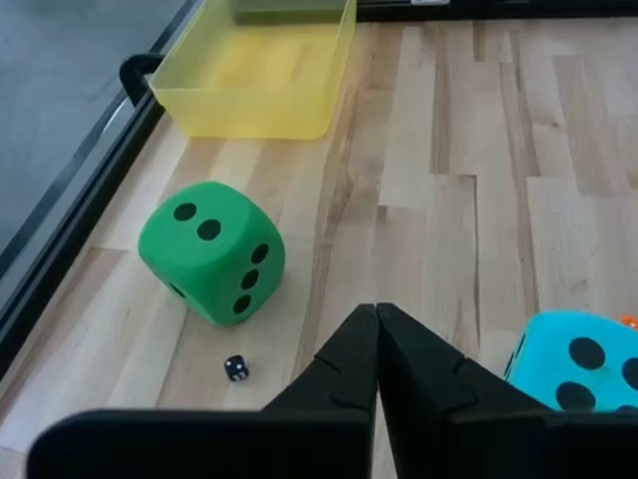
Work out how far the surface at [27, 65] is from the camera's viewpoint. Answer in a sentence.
The camera is separated from the surface at [27, 65] by 2.57m.
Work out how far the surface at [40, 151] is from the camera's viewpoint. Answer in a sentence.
The camera is separated from the surface at [40, 151] by 2.07m.
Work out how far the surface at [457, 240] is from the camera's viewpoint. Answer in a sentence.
The camera is separated from the surface at [457, 240] by 0.36m.
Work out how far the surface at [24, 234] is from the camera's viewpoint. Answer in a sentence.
The camera is separated from the surface at [24, 234] by 1.75m.
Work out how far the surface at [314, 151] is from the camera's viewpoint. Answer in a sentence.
The camera is separated from the surface at [314, 151] by 0.45m.
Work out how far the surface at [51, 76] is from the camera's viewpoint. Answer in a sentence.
The camera is separated from the surface at [51, 76] by 2.47m.
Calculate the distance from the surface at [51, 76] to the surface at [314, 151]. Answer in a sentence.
From the surface at [51, 76] to the surface at [314, 151] it is 2.65m.
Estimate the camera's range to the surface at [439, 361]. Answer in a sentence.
The surface at [439, 361] lies at roughly 0.07m from the camera.
